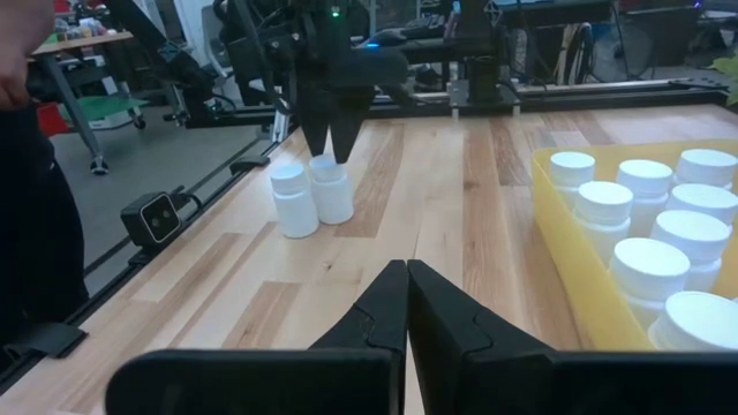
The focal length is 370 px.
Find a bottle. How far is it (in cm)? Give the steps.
Location: (291, 182)
Opposite edges: (287, 166), (301, 236)
Apparent span = √((301 - 287)² + (236 - 166)²) = 71 px
Real span ≈ 7.6 cm
Depth = focal length × real span / apparent span = 370 × 7.6 / 71 = 39.6 cm
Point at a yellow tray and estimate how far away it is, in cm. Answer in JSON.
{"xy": [605, 321], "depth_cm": 21.6}
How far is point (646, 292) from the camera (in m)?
0.203
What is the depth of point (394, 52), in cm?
30.6
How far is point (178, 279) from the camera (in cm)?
35.9
